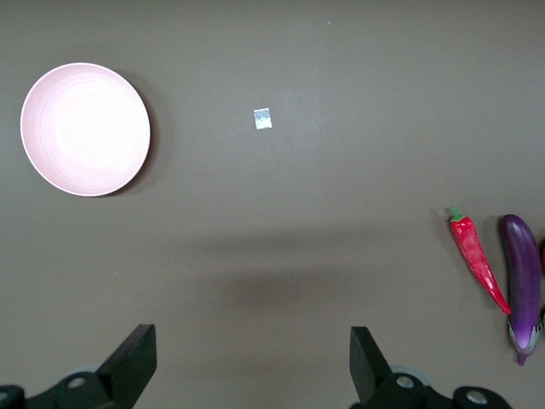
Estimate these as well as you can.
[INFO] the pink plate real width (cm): 19.7
